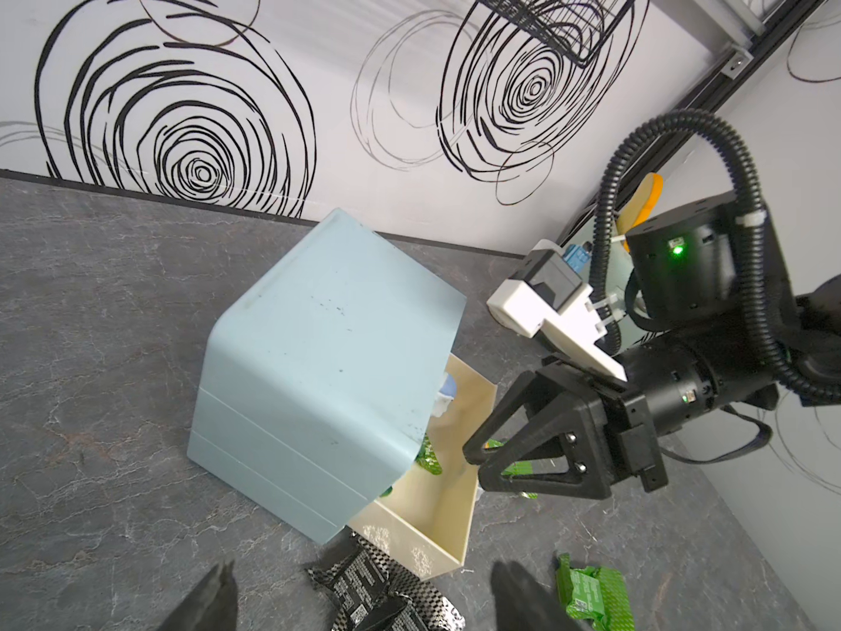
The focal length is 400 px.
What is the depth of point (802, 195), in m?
0.589
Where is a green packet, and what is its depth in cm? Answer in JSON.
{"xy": [589, 588], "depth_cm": 40.1}
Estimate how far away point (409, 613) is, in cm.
31.5
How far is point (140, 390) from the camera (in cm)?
34.3
